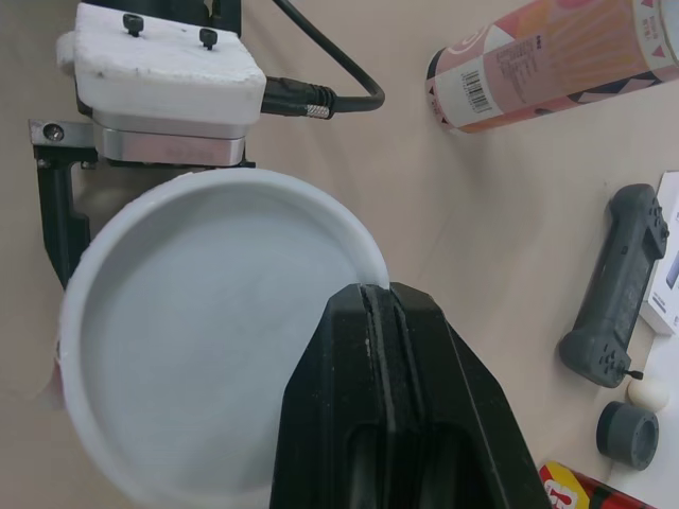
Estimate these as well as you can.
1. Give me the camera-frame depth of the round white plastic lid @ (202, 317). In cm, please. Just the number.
9.1
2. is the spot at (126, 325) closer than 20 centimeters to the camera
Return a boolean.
true
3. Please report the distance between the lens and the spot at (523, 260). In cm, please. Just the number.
37.0
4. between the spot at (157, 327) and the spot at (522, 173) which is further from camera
spot at (522, 173)
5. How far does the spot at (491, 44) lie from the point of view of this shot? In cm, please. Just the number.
25.4
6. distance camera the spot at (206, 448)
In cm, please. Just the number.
8.7
